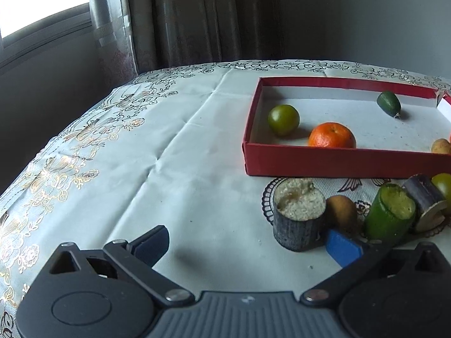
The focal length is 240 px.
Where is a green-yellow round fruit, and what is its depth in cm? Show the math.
Position in the image: (283, 119)
Endpoints: (273, 107), (293, 131)
Apparent size = √((293 − 273)² + (131 − 107)²) = 31 px
True size ≈ 3.3 cm
Depth = focal length × true size / apparent size = 240 × 3.3 / 31 = 25.5 cm
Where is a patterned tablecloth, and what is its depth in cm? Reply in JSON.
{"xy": [143, 159], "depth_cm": 24.4}
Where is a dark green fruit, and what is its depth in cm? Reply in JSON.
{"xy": [388, 103], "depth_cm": 27.3}
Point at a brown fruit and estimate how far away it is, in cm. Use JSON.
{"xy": [342, 212], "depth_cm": 14.3}
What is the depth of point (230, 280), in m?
0.135
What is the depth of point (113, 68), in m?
0.603
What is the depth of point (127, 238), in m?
0.163
